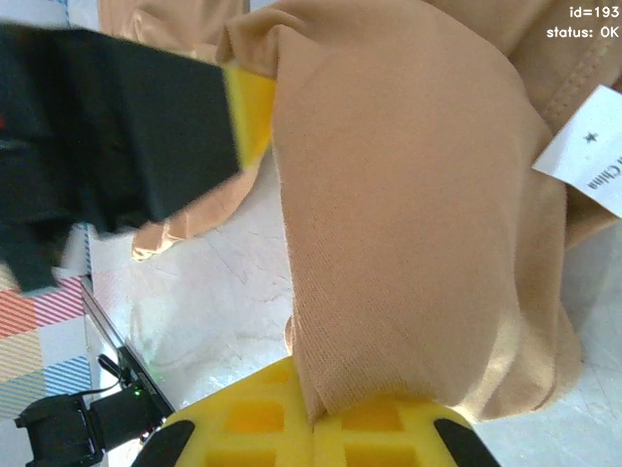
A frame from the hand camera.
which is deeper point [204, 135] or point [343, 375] point [204, 135]
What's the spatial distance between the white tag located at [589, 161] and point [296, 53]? 9.1 centimetres
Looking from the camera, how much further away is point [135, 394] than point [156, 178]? 34.5 centimetres
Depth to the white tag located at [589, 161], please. 10.8 centimetres
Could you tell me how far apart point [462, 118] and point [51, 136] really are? 10.7 centimetres
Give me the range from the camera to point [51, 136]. 9.3 centimetres
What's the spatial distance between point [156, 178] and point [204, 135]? 2.1 centimetres
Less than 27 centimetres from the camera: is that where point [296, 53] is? yep
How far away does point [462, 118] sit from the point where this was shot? 10.5 centimetres
